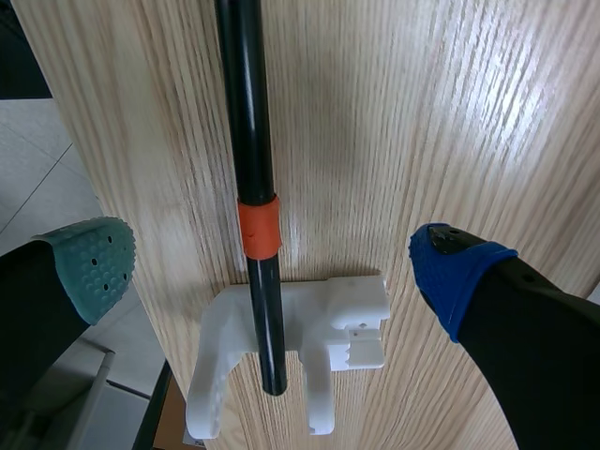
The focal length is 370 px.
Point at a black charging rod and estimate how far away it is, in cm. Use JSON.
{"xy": [245, 141], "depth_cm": 10.1}
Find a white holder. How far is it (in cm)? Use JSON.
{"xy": [320, 384], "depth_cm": 13.9}
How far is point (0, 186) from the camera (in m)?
0.99
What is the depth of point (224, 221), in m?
0.15
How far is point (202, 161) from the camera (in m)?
0.13
